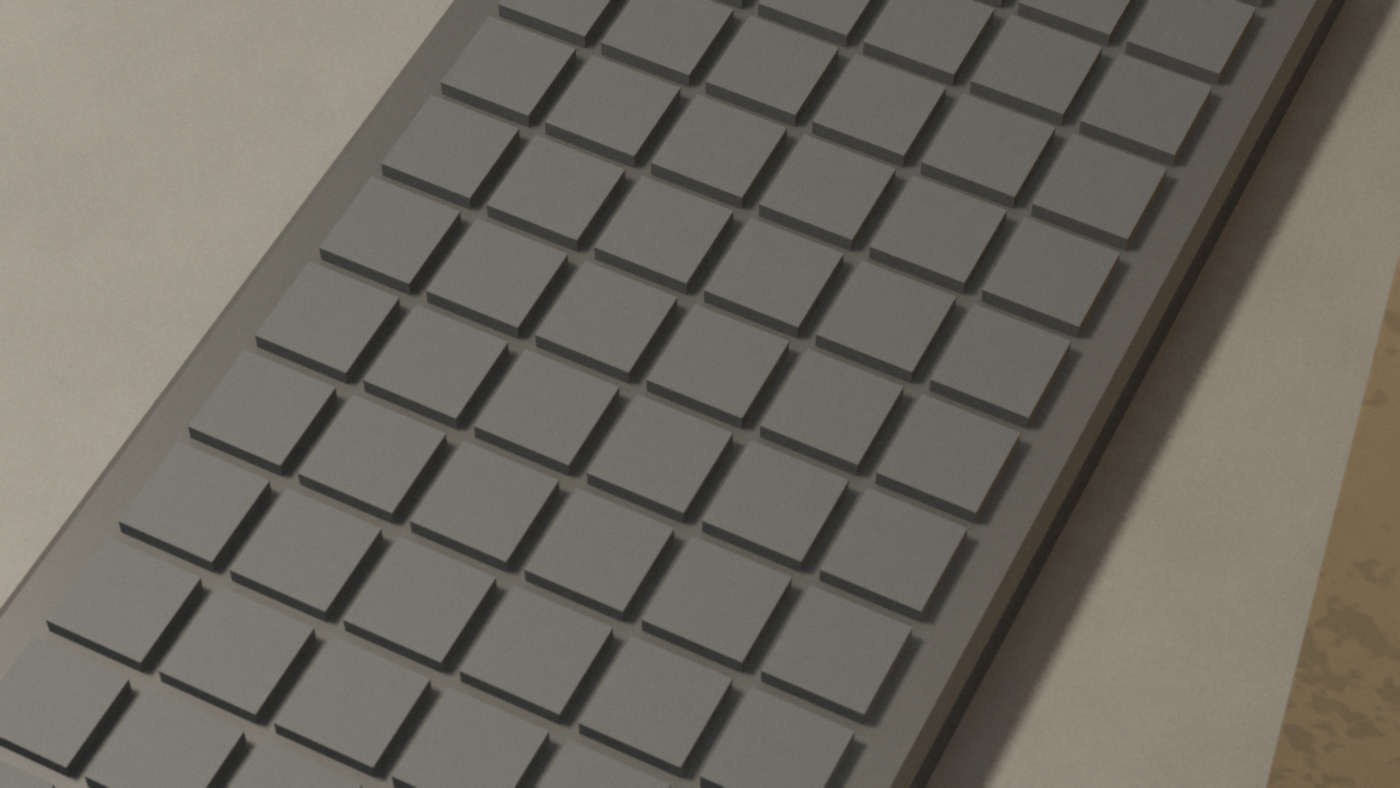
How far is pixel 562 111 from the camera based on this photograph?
53.3cm

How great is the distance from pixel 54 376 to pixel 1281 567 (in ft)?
0.629

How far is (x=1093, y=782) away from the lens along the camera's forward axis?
0.479 metres

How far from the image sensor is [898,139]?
0.529 m

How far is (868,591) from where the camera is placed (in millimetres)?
479

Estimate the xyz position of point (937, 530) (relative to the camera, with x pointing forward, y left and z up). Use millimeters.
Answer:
(485, -34, -20)

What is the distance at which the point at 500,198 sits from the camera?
0.522 m

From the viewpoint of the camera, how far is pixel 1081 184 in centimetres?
52.3

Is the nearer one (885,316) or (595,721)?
(595,721)

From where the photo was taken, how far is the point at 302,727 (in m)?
0.466

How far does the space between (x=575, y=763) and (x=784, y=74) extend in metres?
0.130

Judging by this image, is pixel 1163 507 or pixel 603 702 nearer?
pixel 603 702

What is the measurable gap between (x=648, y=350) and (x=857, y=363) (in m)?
0.032

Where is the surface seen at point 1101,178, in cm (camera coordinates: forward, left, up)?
(52.3, -6.3, 3.4)

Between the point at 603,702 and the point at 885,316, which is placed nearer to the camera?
the point at 603,702

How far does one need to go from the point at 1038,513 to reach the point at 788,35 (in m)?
0.098

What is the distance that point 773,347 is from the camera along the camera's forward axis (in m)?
0.505

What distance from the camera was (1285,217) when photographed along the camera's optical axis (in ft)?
1.772

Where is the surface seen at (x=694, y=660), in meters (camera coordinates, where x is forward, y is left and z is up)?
(0.475, 0.001, -0.038)

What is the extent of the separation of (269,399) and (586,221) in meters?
0.058

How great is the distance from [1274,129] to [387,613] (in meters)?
0.172
